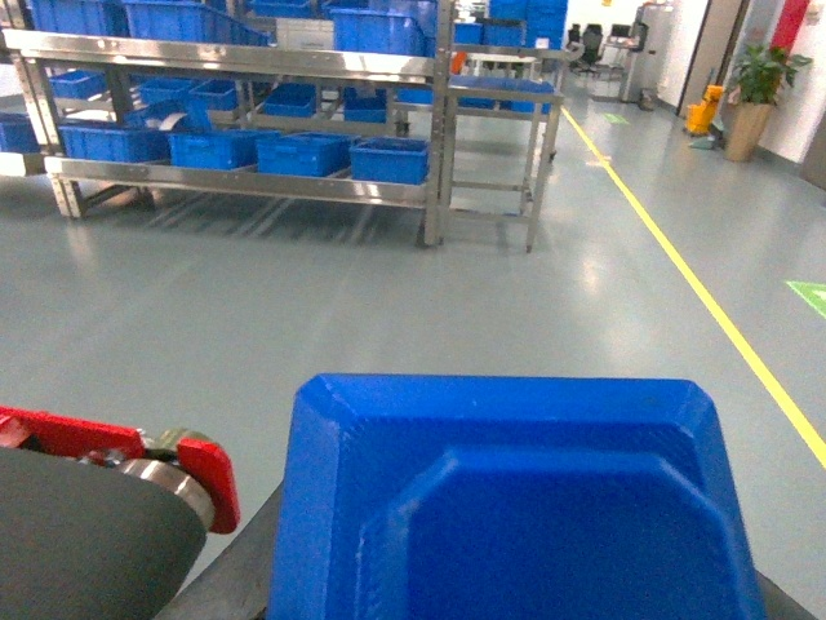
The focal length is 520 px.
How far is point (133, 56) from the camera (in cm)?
226.4
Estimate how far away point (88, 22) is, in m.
2.25
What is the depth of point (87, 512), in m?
0.33
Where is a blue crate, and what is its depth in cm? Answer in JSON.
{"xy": [87, 141], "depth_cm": 252.1}
